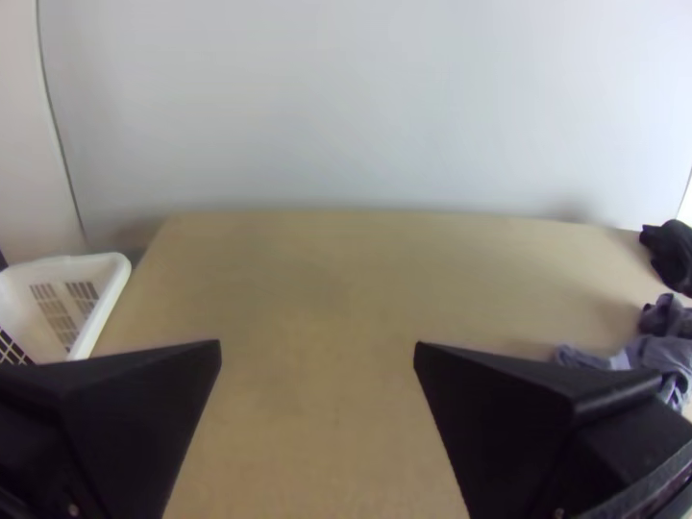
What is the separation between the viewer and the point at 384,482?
8.73 inches

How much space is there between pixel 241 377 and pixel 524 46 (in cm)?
72.4

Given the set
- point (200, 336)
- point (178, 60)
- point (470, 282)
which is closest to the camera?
point (200, 336)

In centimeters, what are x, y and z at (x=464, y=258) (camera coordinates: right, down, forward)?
(17.5, -0.3, 46.8)

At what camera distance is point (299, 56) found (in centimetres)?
49.4

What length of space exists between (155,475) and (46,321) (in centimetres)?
68.7

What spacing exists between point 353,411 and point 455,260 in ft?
0.899

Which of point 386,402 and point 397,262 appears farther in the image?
point 397,262

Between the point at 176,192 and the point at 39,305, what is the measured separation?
1.267 ft

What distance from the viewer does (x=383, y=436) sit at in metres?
0.256

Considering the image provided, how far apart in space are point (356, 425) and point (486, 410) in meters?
0.226

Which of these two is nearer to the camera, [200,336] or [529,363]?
[529,363]

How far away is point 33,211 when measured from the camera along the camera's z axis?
2.082ft

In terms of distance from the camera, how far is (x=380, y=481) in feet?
0.733

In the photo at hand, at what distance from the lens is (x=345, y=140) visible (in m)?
0.597

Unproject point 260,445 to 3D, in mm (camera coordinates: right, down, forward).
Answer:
(-69, 158, 242)

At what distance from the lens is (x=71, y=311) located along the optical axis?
0.452 metres

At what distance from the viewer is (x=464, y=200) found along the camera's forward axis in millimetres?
686

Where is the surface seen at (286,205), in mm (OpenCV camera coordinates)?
(-121, -113, 673)

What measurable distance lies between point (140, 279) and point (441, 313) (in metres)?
0.401

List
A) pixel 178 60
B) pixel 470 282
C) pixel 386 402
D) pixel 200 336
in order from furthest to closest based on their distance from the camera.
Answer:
pixel 178 60, pixel 470 282, pixel 200 336, pixel 386 402

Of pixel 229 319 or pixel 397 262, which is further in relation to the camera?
pixel 397 262

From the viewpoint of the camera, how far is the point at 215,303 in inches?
14.71
